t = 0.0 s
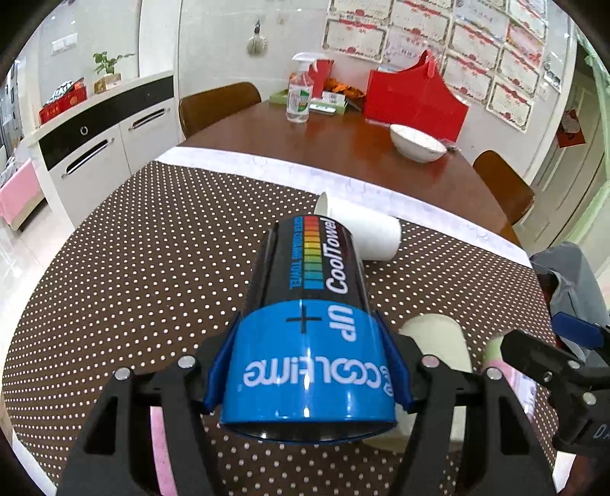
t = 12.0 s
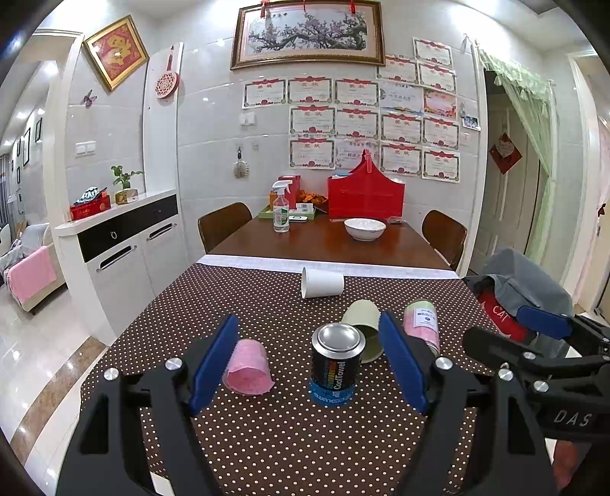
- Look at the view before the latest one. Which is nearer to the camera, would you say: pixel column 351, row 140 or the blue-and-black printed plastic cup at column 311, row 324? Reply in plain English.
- the blue-and-black printed plastic cup at column 311, row 324
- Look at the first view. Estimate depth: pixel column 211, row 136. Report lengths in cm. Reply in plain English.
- Roughly 45.9 centimetres.
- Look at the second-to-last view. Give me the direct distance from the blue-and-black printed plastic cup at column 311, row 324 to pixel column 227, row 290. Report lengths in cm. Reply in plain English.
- 16.3 centimetres or so.
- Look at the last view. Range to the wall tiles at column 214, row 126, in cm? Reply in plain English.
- Somewhere near 129.5 centimetres.
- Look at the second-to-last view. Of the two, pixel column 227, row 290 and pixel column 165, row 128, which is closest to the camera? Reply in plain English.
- Pixel column 227, row 290 is nearer.
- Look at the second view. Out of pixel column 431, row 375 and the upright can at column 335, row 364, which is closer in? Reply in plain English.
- pixel column 431, row 375
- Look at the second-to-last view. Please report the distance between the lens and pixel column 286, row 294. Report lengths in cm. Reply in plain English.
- 8.2 centimetres or so.
